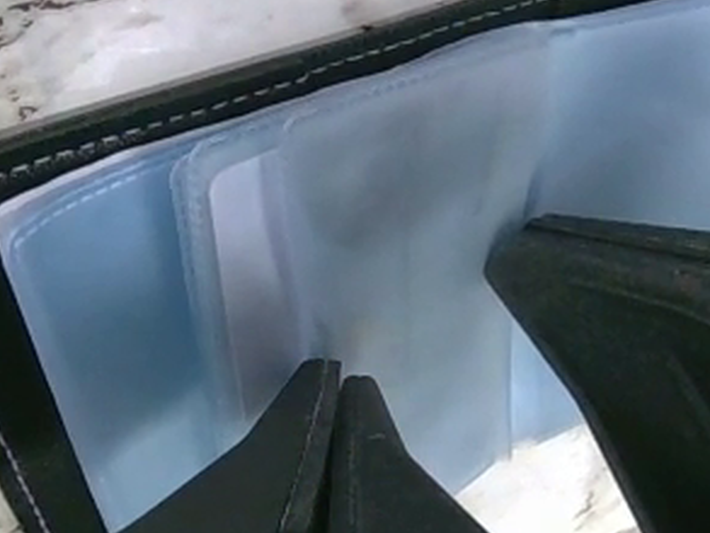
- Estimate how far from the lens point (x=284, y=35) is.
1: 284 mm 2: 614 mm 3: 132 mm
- 3
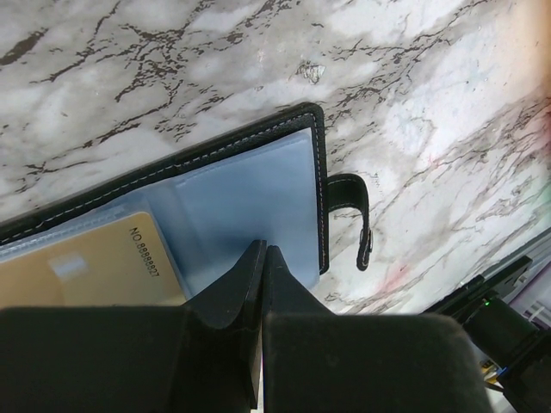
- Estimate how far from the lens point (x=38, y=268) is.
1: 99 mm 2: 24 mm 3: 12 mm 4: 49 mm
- 1
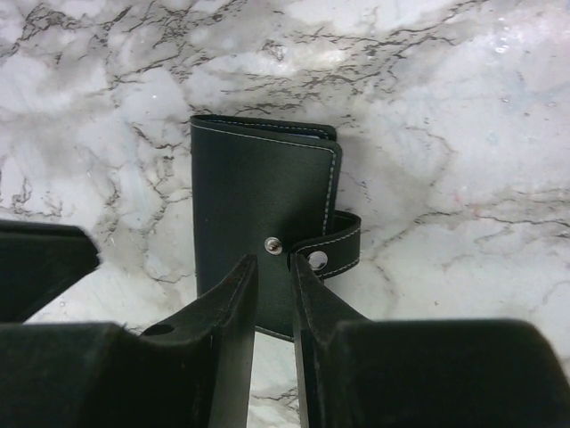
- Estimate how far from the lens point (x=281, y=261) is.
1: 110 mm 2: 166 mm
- 2
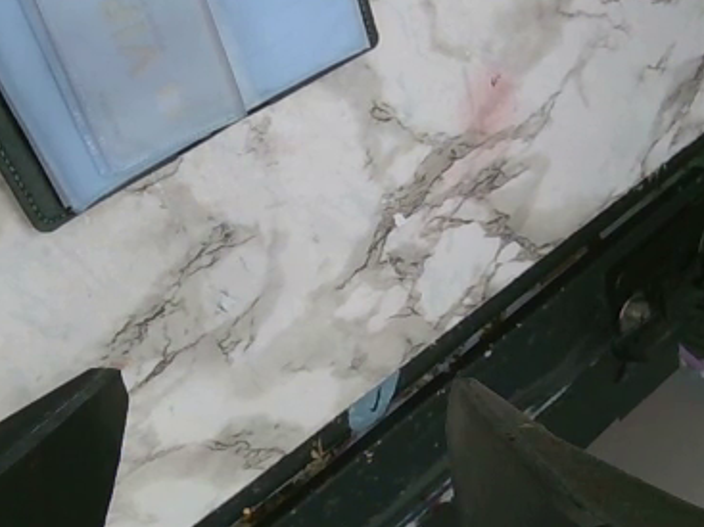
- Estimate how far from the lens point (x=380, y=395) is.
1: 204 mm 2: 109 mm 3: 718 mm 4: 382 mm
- 4
